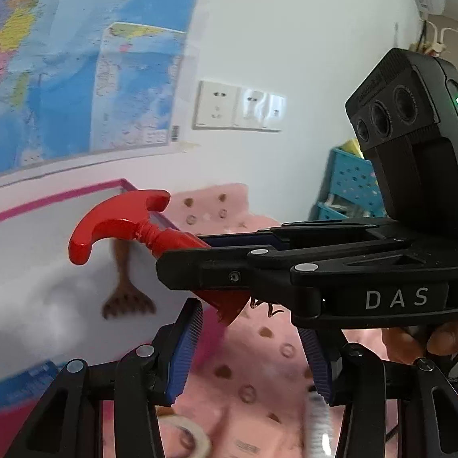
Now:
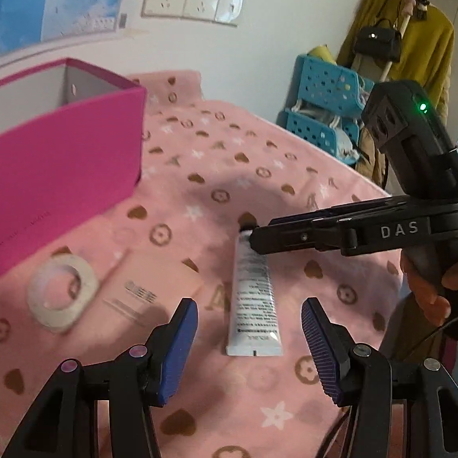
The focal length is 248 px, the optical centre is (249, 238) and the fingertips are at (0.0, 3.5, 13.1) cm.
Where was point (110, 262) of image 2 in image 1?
[212, 420]
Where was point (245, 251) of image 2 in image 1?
[314, 408]
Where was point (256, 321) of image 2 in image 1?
[323, 454]
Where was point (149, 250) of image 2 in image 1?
[242, 408]
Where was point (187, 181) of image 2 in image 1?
[259, 336]
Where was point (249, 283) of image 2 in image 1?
[318, 432]
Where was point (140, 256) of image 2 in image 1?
[236, 414]
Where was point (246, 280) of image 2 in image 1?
[316, 429]
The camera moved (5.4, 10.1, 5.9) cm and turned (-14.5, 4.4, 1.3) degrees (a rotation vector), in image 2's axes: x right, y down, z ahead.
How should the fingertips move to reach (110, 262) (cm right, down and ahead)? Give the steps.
Match in image 1: (212, 420)
Lens distortion: too large to triangulate
Depth ~ 15.9 cm
Right of the camera ~ -10.1 cm
Down from the camera ~ 1.8 cm
Offset = (right, down, depth) - fingertips = (-10.1, 1.8, 15.9) - (0.0, 3.5, 13.1) = (-10.1, -1.7, 2.8) cm
Would the fingertips close on that exact spot? no
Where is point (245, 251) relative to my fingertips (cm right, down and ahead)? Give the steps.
Match in image 1: (314, 408)
Lens distortion: too large to triangulate
Depth ~ 18.7 cm
Right of the camera = (x - centre x) * depth / focal length = (245 - 249) * 18.7 / 248 = -0.3 cm
Down from the camera = (y - centre y) * depth / focal length = (251 - 238) * 18.7 / 248 = 1.0 cm
Offset = (right, down, depth) - fingertips = (-0.3, 1.0, 18.7) - (0.0, 3.5, 13.1) = (-0.3, -2.5, 5.6) cm
Would the fingertips close on that exact spot? no
